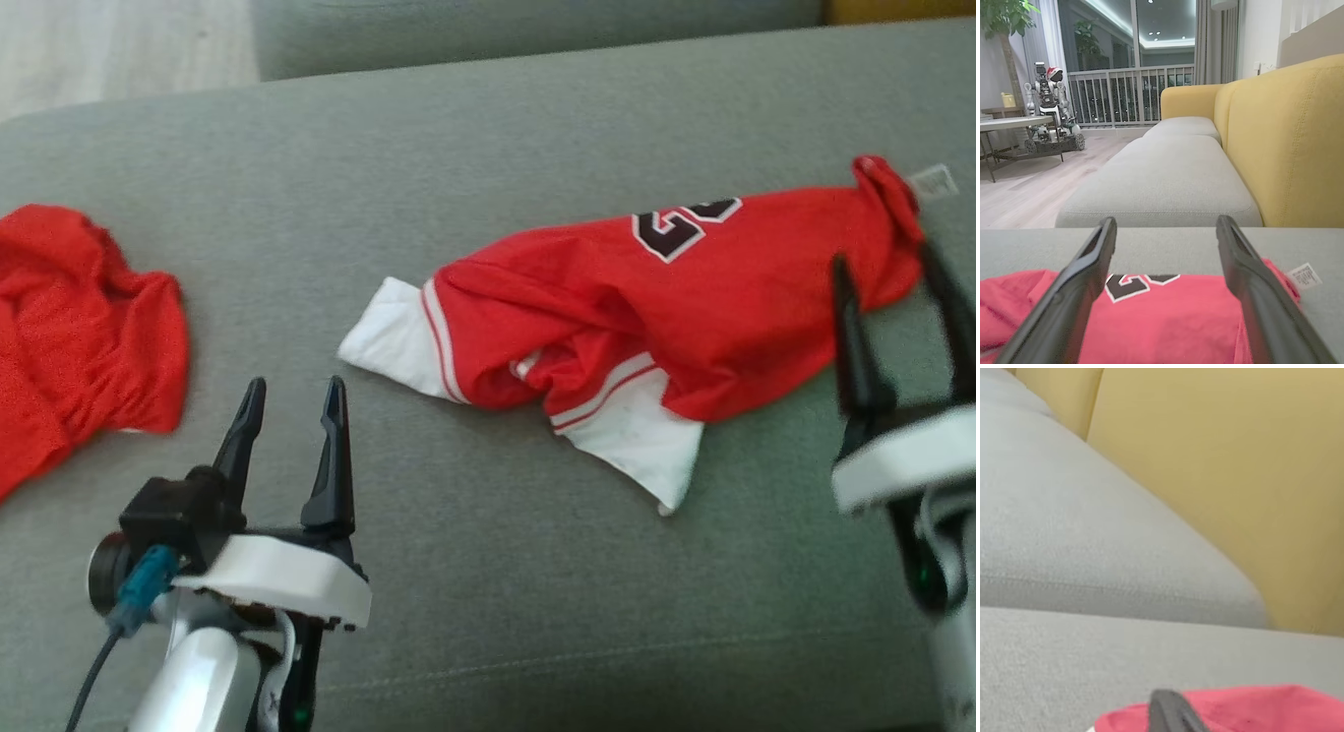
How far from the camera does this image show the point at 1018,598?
2.064 feet

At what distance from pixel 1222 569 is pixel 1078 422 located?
3.708 feet

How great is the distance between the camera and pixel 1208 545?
940mm

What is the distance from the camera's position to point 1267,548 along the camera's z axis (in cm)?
90.2

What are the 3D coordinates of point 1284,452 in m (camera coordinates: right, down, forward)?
(0.163, -0.129, 0.921)

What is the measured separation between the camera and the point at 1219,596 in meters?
0.767

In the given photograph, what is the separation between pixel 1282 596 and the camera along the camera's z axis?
0.856 metres

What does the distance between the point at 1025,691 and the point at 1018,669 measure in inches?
1.10

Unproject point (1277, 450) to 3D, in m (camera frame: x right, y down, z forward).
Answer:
(0.155, -0.135, 0.932)

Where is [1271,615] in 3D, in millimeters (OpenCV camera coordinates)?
(146, 92, 864)

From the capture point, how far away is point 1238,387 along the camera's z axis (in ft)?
3.524

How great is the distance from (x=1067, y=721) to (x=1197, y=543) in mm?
602

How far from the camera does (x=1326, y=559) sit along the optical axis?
812 mm

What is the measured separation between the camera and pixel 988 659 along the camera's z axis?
37.2 centimetres

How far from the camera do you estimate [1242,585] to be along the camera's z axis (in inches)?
32.35
